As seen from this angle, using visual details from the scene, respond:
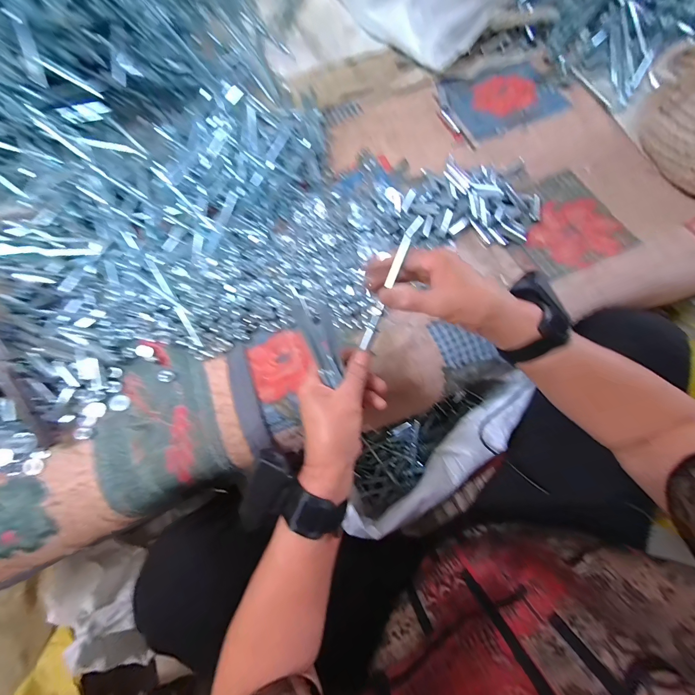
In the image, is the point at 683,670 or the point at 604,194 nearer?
the point at 683,670

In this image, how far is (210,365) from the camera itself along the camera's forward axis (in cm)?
38.9

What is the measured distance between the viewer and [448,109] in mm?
510

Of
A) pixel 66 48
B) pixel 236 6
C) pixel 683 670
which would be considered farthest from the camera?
pixel 236 6

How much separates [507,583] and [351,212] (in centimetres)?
45.9

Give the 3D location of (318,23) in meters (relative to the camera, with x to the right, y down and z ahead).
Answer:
(-0.054, -0.607, 0.578)

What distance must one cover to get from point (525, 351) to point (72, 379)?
51.3cm

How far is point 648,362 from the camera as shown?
15.07 inches

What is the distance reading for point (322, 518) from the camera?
0.892ft

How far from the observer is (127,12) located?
0.436 m

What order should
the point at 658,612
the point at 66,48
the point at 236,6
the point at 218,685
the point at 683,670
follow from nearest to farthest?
1. the point at 683,670
2. the point at 658,612
3. the point at 218,685
4. the point at 66,48
5. the point at 236,6

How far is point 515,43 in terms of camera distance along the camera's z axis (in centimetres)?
54.3

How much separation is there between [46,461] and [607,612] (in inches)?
21.69

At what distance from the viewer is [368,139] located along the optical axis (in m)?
0.500

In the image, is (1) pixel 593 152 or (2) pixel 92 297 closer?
(2) pixel 92 297

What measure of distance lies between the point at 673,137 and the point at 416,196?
0.349 metres

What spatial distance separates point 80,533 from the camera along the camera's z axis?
0.353 metres

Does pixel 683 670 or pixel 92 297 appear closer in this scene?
pixel 683 670

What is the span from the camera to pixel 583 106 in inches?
19.78

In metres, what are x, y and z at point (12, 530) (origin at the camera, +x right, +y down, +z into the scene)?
(-0.361, 0.197, 0.333)

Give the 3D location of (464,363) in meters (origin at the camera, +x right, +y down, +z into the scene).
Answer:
(0.148, 0.021, 0.391)

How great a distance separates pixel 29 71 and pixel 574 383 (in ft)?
2.424

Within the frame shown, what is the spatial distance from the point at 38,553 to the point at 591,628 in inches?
21.22
